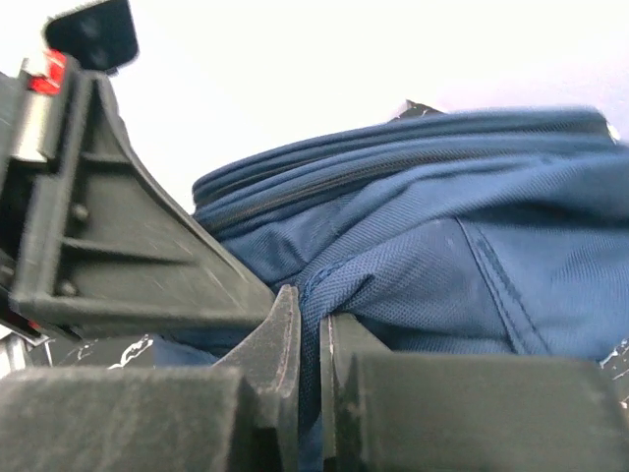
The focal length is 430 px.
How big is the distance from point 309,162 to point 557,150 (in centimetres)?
7.9

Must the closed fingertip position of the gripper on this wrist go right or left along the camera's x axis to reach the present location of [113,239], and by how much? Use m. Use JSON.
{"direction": "left", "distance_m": 0.068}

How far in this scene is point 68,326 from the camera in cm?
15.8

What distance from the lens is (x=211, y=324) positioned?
0.508 feet

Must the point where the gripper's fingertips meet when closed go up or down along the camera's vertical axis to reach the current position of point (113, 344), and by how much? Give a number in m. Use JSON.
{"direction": "down", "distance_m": 0.120}

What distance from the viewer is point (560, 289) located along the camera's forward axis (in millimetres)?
126

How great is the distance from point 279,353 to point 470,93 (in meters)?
0.69

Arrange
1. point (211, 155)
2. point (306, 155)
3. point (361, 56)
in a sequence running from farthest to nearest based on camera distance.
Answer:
point (361, 56)
point (211, 155)
point (306, 155)

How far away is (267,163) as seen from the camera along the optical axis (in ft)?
0.50

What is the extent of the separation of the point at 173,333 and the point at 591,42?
0.55 metres

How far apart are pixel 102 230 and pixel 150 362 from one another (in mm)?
404

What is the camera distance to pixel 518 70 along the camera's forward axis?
1.900ft

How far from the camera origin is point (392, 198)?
0.12 m

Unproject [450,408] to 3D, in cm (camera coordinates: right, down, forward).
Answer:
(1.0, 1.3, 3.2)

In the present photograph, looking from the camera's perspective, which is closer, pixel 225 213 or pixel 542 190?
pixel 542 190

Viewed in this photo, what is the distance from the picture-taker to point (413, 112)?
75.7 centimetres

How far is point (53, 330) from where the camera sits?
15.3 centimetres

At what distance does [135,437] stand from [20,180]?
15.3 cm

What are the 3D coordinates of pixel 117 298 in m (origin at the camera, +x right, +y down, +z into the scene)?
(-0.070, 0.022, 0.151)

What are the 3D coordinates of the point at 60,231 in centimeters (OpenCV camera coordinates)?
(-8.5, -0.1, 14.2)

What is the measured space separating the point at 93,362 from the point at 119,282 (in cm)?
45.4

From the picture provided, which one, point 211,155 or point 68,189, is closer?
point 68,189

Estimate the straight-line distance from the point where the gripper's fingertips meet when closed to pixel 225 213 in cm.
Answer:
4.0

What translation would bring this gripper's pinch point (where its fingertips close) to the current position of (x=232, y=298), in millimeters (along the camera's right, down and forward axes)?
(-25, 4, 12)

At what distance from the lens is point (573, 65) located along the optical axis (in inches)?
20.24

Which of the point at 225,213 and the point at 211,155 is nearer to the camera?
the point at 225,213

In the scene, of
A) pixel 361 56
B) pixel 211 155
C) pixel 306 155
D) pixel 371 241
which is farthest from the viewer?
pixel 361 56
